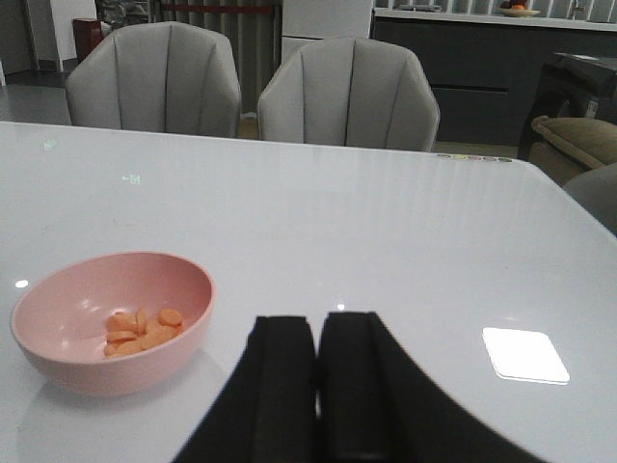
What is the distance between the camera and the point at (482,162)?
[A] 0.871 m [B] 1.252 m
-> A
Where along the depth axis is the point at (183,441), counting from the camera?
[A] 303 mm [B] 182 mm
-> A
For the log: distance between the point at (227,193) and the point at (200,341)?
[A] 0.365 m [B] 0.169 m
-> A
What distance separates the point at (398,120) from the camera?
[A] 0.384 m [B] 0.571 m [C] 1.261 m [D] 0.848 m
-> C
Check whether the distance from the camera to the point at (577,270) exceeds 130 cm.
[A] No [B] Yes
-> A
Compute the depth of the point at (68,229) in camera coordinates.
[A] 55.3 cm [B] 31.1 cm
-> A
